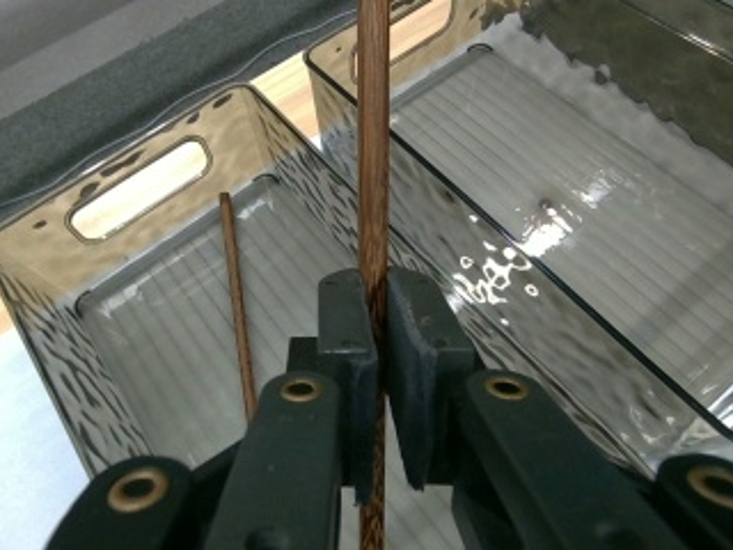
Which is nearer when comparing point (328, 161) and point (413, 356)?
point (413, 356)

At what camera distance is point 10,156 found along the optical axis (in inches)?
49.24

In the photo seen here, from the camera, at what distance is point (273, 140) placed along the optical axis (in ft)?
0.921

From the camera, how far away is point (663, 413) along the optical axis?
0.196m

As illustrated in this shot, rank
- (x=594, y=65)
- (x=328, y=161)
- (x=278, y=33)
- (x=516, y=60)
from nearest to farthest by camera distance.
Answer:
(x=328, y=161), (x=594, y=65), (x=516, y=60), (x=278, y=33)

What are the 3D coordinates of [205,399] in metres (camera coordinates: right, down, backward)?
(-0.086, 0.066, -0.259)

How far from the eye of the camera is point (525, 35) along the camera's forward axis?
0.346 metres

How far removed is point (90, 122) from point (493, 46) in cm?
128.6

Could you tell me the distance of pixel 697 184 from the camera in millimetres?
305

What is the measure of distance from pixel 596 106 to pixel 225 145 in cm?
23.8

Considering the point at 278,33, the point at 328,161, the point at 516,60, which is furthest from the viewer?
the point at 278,33

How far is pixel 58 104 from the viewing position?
4.376 feet

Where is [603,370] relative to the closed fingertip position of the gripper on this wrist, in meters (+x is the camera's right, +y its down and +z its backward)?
(0.096, 0.032, -0.098)

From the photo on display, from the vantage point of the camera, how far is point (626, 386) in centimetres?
20.4

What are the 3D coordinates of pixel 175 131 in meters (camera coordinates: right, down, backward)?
(-0.101, -0.076, -0.255)

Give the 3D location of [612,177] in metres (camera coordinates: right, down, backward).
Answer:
(0.150, -0.060, -0.314)

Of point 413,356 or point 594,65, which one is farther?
point 594,65

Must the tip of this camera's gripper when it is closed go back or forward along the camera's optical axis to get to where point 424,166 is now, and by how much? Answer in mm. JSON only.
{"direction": "forward", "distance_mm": 117}

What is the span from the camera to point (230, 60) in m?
1.398

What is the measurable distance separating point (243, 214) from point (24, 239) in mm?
121

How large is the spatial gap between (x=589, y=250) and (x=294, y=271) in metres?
0.170

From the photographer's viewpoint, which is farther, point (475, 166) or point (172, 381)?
point (475, 166)

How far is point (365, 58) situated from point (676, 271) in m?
0.262

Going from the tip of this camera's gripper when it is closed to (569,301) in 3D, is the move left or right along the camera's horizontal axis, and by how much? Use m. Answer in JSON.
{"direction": "right", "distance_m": 0.077}

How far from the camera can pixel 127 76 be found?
1376mm

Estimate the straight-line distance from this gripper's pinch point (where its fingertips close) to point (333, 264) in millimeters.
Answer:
180

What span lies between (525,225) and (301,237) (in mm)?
134
